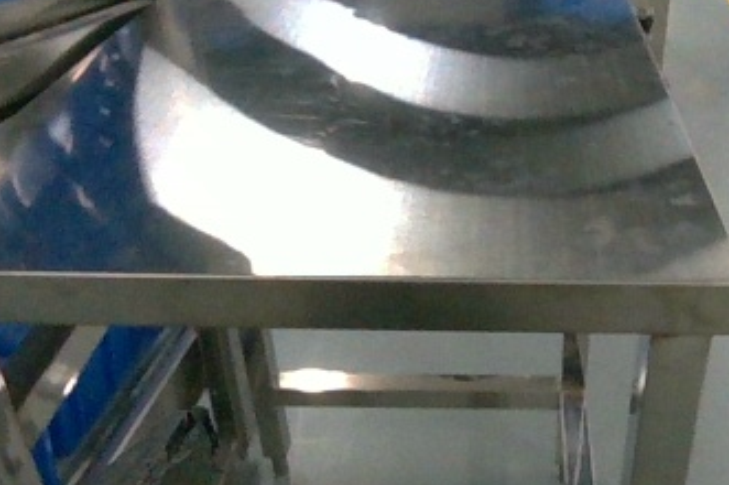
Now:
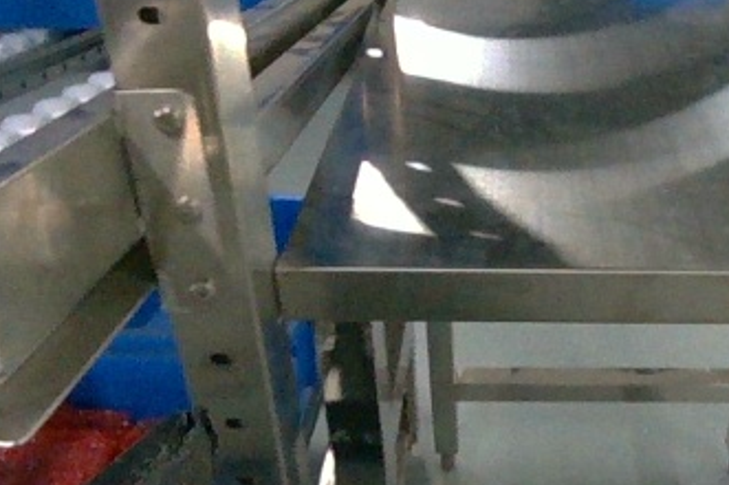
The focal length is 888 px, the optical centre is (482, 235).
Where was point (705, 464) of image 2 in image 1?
[537, 470]
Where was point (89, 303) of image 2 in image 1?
out of view
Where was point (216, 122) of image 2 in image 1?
out of view
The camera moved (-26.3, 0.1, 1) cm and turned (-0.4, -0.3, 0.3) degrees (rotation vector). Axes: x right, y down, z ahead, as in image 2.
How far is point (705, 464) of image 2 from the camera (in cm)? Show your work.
Match in image 1: (537, 470)
Lens distortion: small
Without the rotation = (537, 470) rotated by (0.4, 0.3, -0.3) degrees = (543, 463)
Disparity in x = 543 - 705 = -162 px
Pixels from centre = 543 - 482 = 61 px
Depth = (focal length × move right - pixels from centre × move ahead) / disparity = (888 × (-26.3) - 61 × 1) / (-162) = (-23354.4 - 61) / (-162) = -23415.4 / (-162) = 144.5 cm
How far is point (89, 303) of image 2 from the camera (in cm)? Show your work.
Match in image 1: out of view, so can't triangulate
Estimated depth ≈ 42.2 cm
